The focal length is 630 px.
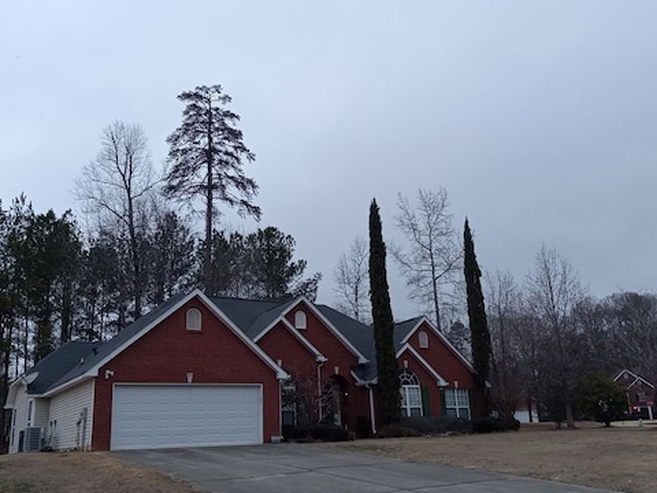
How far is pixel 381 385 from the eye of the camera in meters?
28.2

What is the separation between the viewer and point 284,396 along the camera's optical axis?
1022 inches

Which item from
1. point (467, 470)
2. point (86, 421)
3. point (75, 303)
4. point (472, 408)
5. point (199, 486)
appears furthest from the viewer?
point (75, 303)

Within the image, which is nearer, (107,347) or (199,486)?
(199,486)

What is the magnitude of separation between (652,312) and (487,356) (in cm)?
4223

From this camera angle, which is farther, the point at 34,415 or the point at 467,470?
the point at 34,415

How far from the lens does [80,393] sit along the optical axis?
868 inches

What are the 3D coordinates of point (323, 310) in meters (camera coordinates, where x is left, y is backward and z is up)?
(0.26, -34.09, -3.43)

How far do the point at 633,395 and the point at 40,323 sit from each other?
57.8 metres

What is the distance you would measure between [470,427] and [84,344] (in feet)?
63.0

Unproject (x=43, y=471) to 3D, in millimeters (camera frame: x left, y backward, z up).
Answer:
(6043, -13354, -4768)

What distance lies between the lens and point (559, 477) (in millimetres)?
12375

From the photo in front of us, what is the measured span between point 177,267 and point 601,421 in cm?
2689

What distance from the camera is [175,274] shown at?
4116 centimetres

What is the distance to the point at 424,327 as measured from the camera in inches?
1295

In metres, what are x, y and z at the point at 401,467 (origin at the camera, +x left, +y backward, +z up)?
(-1.65, -14.27, -4.98)

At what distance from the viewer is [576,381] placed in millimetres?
34180

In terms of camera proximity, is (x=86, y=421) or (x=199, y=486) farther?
(x=86, y=421)

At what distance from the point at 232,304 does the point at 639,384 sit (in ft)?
130

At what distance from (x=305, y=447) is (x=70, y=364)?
14.6m

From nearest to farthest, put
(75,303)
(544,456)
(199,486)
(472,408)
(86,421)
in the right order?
(199,486) < (544,456) < (86,421) < (472,408) < (75,303)

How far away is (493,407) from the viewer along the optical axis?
32700 mm

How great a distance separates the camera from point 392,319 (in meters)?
29.2
